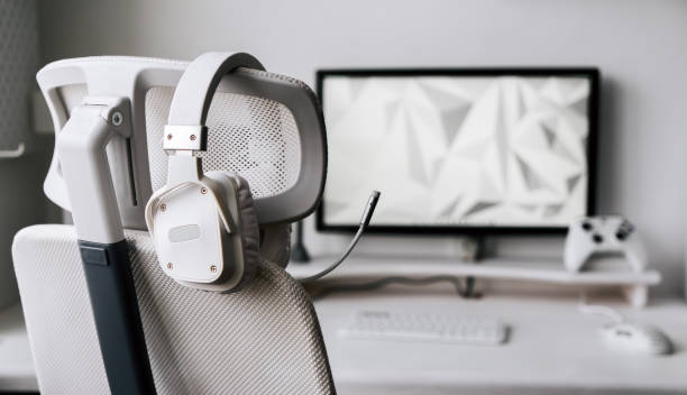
bigger (the white keyboard or the computer monitor)	The computer monitor
the headphone ear cushion at (245, 223) estimated length	0.10 m
the white keyboard camera depth	1.56 m
the white gaming headphones at (213, 199) width across	0.21 m
